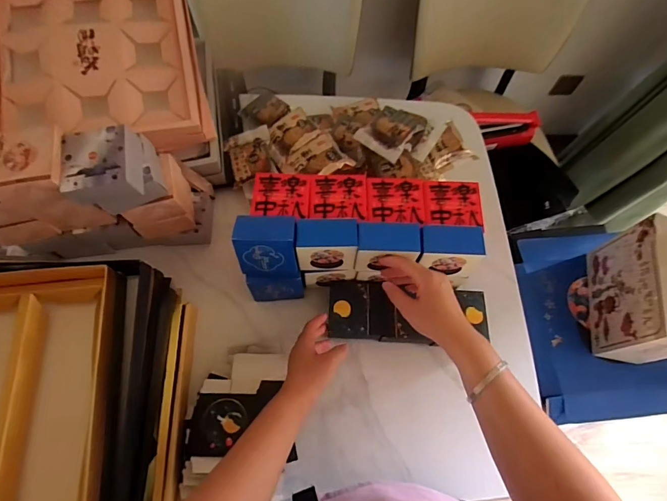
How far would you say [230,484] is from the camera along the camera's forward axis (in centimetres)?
37.4

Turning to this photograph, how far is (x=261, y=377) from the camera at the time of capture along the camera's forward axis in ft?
1.990

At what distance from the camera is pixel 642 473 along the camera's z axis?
4.052 feet

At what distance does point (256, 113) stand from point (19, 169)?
418 millimetres

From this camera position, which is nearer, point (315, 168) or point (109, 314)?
point (109, 314)

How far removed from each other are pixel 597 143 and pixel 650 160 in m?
0.189

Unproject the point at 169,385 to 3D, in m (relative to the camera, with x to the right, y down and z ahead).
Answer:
(-0.250, 0.205, 0.596)

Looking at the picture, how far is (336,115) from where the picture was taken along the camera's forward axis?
79.5 centimetres

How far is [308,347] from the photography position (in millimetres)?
536

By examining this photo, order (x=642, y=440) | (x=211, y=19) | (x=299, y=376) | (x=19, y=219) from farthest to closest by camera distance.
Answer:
(x=642, y=440) > (x=211, y=19) > (x=19, y=219) > (x=299, y=376)

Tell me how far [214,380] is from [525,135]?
1.046 m

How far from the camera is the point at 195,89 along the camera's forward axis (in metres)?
0.671

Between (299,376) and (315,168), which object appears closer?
(299,376)

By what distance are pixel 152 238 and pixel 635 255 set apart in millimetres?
949

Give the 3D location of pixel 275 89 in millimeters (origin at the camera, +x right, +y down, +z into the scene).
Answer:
(-187, -512, 1234)

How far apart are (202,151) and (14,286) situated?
0.339m

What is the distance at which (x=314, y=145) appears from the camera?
0.714 metres

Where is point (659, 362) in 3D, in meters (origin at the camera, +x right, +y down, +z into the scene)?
(0.703, 0.242, 0.864)

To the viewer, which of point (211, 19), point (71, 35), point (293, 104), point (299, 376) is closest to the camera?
point (299, 376)

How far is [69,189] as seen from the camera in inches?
19.11

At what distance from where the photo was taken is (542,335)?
36.62 inches

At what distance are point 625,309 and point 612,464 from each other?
0.752 metres
